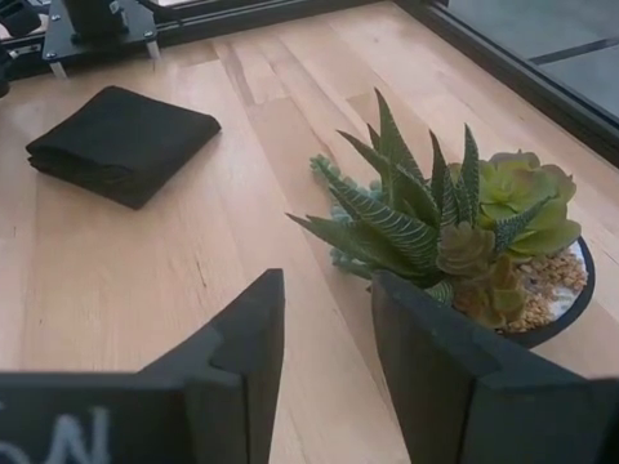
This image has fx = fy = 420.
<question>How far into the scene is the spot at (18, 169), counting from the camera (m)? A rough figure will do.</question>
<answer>About 0.34 m.</answer>
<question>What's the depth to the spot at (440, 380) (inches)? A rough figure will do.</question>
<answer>About 3 in.</answer>
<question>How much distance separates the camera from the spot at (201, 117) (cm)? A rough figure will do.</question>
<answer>About 36 cm.</answer>
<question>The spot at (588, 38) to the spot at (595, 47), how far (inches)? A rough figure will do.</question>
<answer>About 3 in.</answer>
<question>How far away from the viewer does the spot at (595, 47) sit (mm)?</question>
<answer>About 2080 mm.</answer>
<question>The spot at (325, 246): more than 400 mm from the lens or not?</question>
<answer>Nope.</answer>
